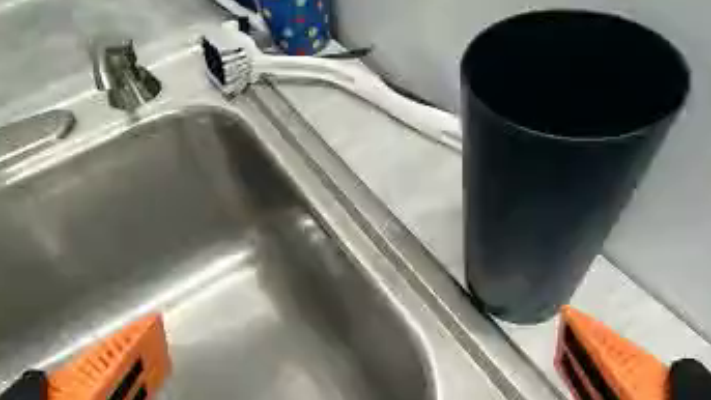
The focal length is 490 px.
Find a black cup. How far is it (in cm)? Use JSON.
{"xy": [575, 94], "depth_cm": 24.2}
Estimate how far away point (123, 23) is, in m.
0.535
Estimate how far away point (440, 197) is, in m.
0.378
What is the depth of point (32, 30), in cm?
49.2
